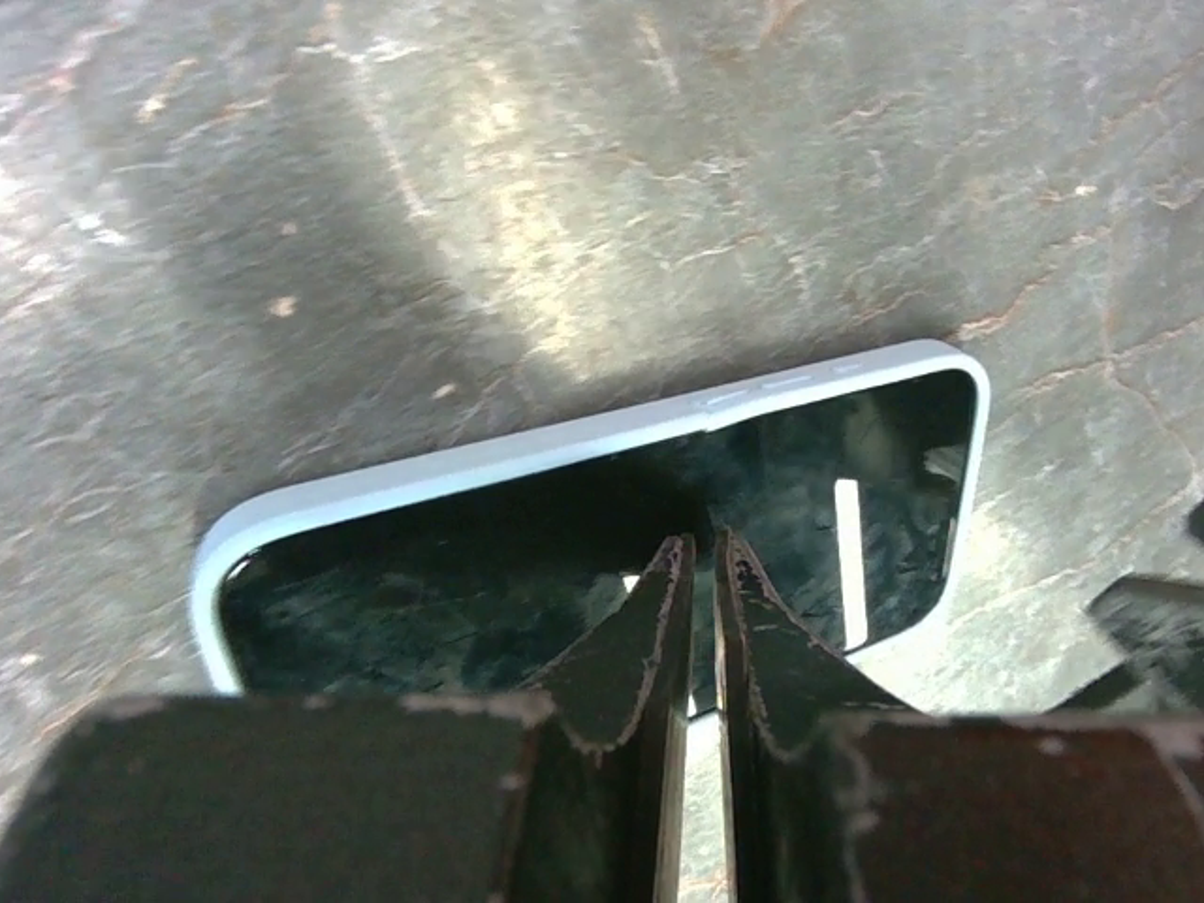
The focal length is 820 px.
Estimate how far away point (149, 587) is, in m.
0.121
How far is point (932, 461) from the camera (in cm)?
18.0
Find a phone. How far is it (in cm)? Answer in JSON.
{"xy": [409, 574], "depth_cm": 13.0}
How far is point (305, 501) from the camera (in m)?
0.121
